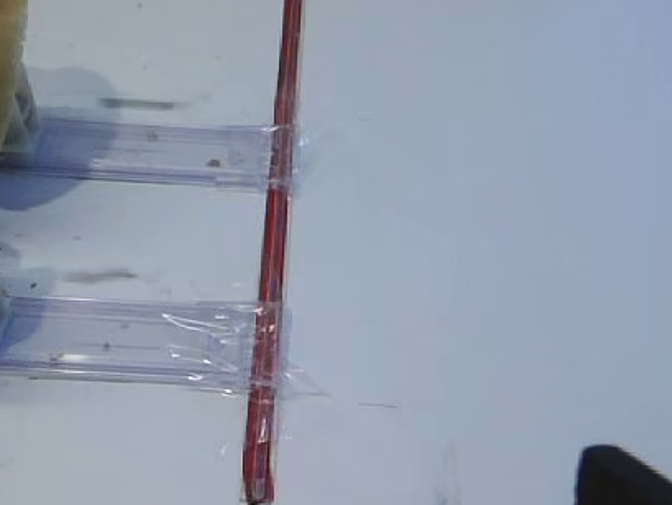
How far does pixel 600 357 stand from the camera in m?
0.34

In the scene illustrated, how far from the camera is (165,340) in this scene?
0.33m

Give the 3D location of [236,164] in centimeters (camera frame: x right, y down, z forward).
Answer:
(-4.9, -4.3, 39.4)

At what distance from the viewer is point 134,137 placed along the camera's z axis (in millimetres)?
400

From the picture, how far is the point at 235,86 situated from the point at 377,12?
0.343 feet

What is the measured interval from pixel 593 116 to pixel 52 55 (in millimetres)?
290

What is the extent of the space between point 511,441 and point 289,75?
229 mm

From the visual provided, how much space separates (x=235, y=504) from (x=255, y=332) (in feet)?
0.24

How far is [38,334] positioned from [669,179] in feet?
1.00

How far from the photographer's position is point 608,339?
1.140 feet

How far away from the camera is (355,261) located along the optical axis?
1.190 feet

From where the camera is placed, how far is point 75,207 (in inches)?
14.54

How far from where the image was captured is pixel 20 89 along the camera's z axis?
364 mm

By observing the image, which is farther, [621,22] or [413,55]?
[621,22]

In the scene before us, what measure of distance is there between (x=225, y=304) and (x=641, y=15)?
1.032 feet

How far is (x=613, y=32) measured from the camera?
481 mm

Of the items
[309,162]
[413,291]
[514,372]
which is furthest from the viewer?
[309,162]

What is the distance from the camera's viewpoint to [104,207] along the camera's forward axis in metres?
0.37

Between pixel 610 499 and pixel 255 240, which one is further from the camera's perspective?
pixel 255 240

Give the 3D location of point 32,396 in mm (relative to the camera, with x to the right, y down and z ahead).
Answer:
(-119, 57, 308)

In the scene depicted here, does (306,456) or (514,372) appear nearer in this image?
(306,456)

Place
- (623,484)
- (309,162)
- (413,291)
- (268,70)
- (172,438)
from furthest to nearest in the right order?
1. (268,70)
2. (309,162)
3. (413,291)
4. (172,438)
5. (623,484)

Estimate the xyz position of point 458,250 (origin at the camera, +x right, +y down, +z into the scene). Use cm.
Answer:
(5.5, -0.1, 37.2)
